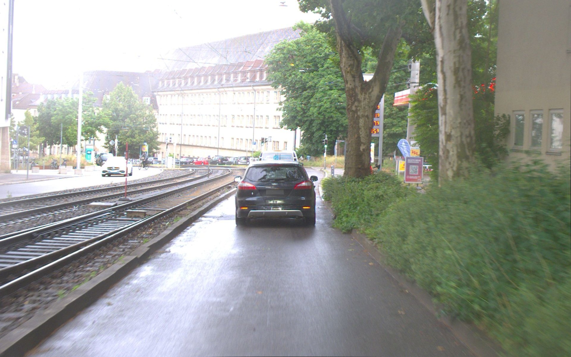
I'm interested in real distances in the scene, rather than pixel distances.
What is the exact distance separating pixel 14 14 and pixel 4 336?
197 feet

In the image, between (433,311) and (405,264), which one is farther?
(405,264)

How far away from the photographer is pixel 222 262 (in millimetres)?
15407

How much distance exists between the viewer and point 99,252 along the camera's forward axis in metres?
16.2

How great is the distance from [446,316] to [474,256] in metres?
1.14

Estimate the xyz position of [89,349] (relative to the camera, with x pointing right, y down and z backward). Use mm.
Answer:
(-1580, 1405, -8274)

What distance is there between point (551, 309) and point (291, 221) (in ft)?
51.5

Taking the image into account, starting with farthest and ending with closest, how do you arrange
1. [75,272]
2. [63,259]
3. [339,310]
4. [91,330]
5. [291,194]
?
[291,194] > [63,259] > [75,272] > [339,310] > [91,330]

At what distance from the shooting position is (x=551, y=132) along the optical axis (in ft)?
95.3

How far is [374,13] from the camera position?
29.1 metres

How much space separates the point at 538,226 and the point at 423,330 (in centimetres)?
183

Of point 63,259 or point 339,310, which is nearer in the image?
point 339,310

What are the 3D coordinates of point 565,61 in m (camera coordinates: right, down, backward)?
(7.83, -3.14, -28.32)

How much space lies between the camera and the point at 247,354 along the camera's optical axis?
809 cm

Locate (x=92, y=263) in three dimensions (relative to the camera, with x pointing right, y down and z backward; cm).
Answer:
(-280, 129, -1496)

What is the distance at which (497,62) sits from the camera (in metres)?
39.4

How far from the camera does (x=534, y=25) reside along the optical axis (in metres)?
30.9

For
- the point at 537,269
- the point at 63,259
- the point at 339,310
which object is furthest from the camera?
the point at 63,259

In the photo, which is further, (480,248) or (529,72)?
(529,72)

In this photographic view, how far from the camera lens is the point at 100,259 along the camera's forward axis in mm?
15447

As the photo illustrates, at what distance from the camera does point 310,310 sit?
1043cm

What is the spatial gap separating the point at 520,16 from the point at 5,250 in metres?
21.0

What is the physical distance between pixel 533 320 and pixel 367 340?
85.8 inches
